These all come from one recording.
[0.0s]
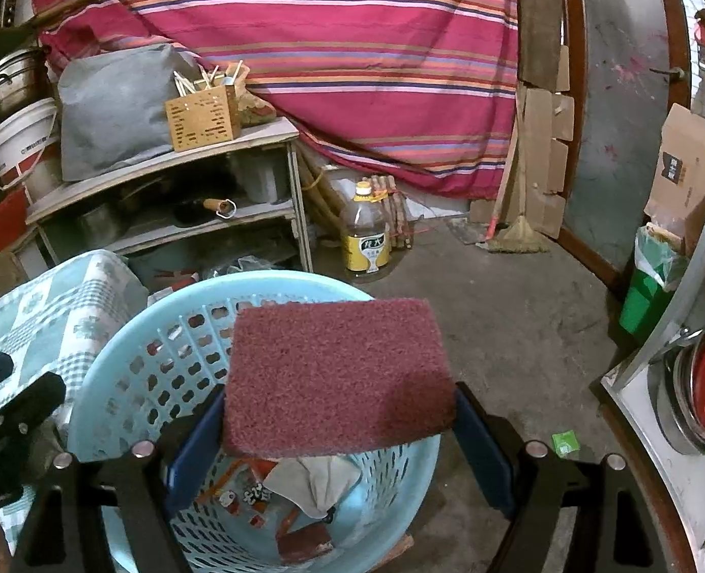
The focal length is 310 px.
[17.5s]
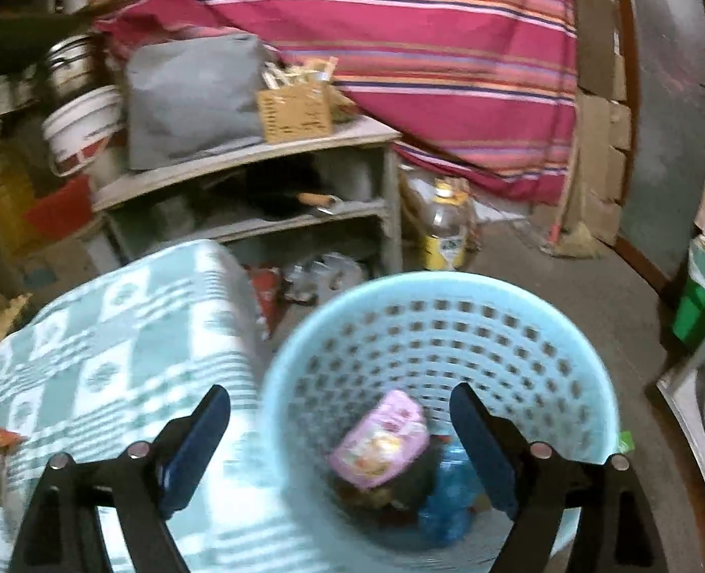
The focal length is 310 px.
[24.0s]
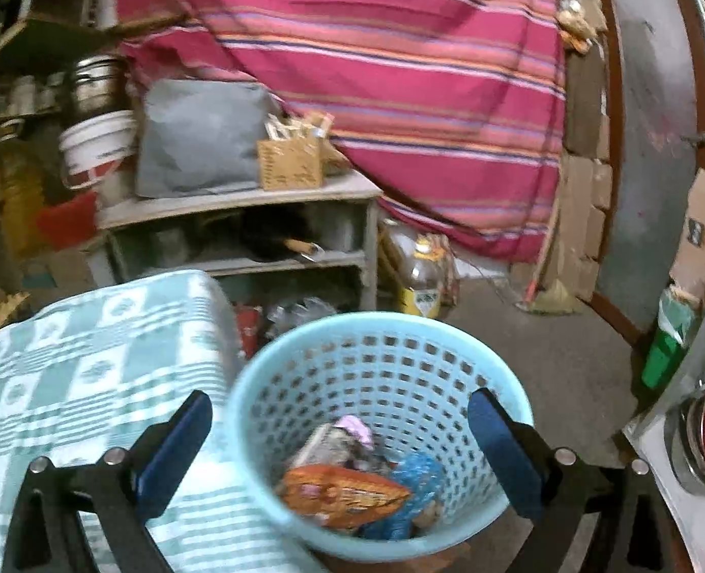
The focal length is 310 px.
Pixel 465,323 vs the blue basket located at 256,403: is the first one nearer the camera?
No.
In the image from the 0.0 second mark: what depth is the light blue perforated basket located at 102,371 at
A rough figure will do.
It's about 176 mm away.
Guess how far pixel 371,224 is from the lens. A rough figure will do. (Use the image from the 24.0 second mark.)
Roughly 780 mm from the viewpoint.
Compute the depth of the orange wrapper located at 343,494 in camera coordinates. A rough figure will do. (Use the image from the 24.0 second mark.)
Roughly 250 mm.
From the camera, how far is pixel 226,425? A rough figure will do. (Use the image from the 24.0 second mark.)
204 mm.
